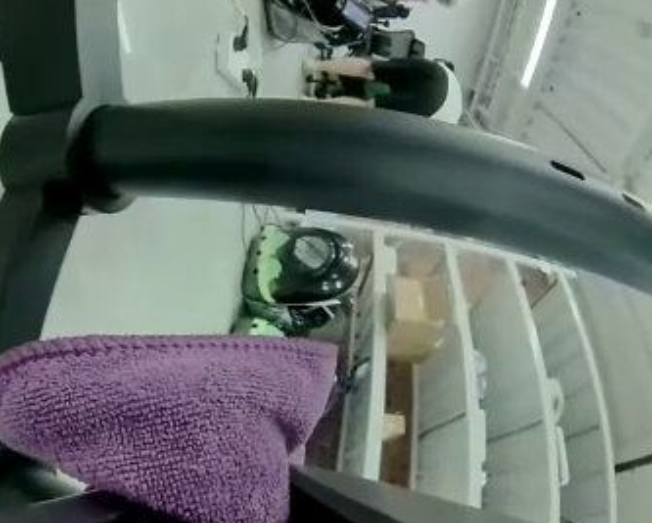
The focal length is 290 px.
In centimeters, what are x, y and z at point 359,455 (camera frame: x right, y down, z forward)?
(16.6, 76.8, 105.1)

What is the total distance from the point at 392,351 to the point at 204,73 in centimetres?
132.6

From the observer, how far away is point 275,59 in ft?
3.684

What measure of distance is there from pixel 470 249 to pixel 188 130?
6.390ft

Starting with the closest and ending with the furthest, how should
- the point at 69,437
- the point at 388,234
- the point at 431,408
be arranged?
1. the point at 69,437
2. the point at 431,408
3. the point at 388,234

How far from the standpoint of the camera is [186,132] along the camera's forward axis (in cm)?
11.5

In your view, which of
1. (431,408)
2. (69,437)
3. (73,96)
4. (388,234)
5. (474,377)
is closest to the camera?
(69,437)

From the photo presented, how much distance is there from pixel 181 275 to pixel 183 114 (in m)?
0.494

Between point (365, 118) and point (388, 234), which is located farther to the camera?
point (388, 234)

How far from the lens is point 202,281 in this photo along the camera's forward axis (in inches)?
26.46

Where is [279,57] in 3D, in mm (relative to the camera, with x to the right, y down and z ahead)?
(-164, -892, 1192)

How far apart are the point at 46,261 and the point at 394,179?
0.555 ft

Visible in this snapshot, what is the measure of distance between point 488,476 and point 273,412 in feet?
6.526

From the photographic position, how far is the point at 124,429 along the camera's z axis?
0.166ft

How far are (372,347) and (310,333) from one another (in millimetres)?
285

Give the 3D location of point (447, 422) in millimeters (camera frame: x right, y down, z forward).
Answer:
(610, 732, 1277)

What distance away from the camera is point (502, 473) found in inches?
50.46

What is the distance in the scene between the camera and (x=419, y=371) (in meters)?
1.777

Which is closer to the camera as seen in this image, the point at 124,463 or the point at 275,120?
the point at 124,463

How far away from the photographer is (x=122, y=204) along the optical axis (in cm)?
14.8

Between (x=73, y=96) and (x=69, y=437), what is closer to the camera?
(x=69, y=437)

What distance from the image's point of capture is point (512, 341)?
1594 mm

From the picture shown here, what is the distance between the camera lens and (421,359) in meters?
1.427
